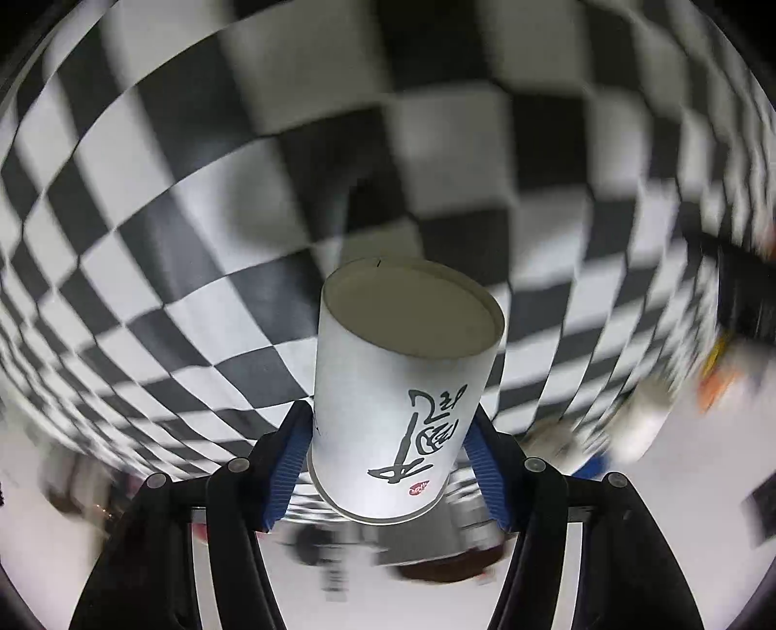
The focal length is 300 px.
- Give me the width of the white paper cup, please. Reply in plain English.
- The estimated width of the white paper cup is 5.0 centimeters.
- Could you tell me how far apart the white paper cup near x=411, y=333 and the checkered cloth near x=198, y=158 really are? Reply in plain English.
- As the crow flies, the white paper cup near x=411, y=333 to the checkered cloth near x=198, y=158 is 7.9 centimeters.
